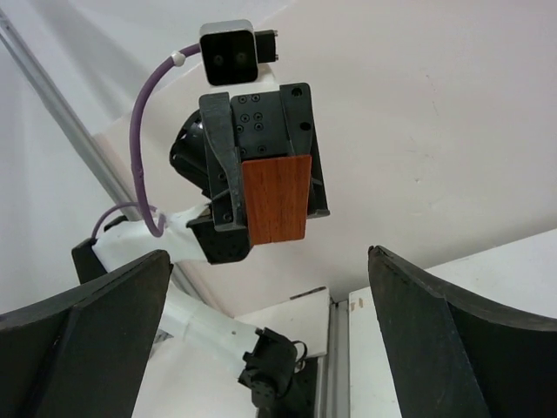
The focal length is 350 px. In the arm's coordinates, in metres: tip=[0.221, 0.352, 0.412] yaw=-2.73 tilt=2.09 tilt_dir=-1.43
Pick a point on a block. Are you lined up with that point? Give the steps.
Block: at (276, 199)
Going straight down, the gripper lands: below the picture
Gap right in the picture: about 0.011 m
Gap up in the picture: about 0.025 m
Picture right, in the arm's axes = (cos(yaw), sin(yaw)) = (cos(-2.73), sin(-2.73)) = (-0.916, -0.400)
Picture up, in the arm's axes = (-sin(yaw), cos(yaw)) = (0.400, -0.916)
Move = gap right * picture right + gap up * picture up = 0.011 * (-0.916, -0.400) + 0.025 * (0.400, -0.916) = (0.000, -0.027) m
New position = tip + move = (0.221, 0.352) + (0.000, -0.027) = (0.221, 0.325) m
Length of the move = sqrt(0.000^2 + (-0.027)^2) = 0.027 m
Lined up (within 0.02 m)? 0.027 >= 0.02, so no
